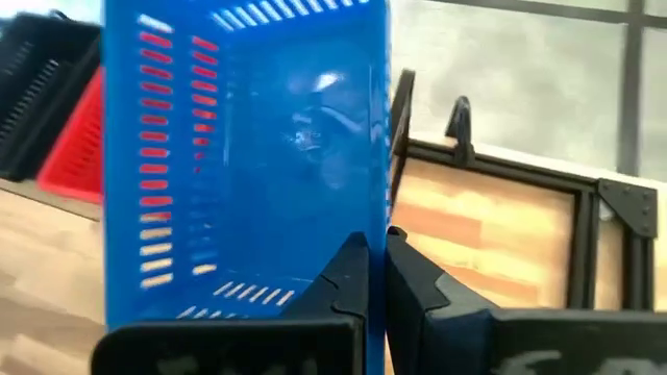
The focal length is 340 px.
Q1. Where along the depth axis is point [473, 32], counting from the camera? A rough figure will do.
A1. 153 cm

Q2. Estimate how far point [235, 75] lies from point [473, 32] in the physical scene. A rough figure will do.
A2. 162 cm

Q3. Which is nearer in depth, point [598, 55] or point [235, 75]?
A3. Point [235, 75]

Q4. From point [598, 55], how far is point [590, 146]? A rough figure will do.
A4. 46 cm

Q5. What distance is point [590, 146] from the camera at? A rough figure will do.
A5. 128 cm

